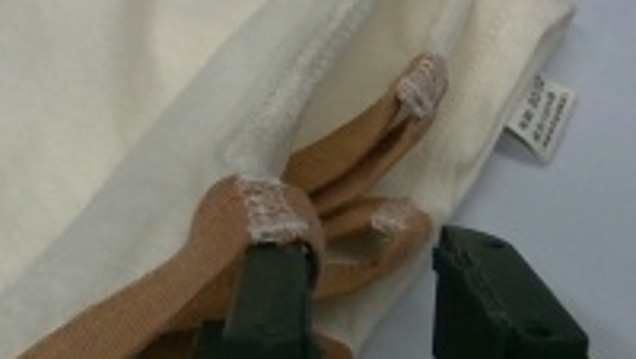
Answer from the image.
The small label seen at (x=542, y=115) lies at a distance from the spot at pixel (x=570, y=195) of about 1.9 centimeters.
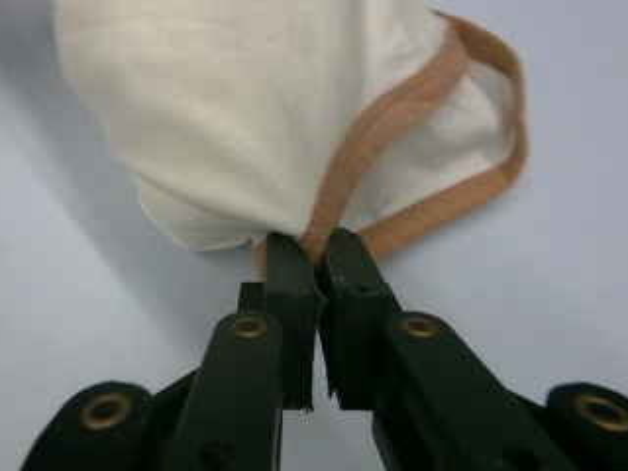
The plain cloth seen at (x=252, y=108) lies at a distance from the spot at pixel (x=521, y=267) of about 11.0 centimeters.
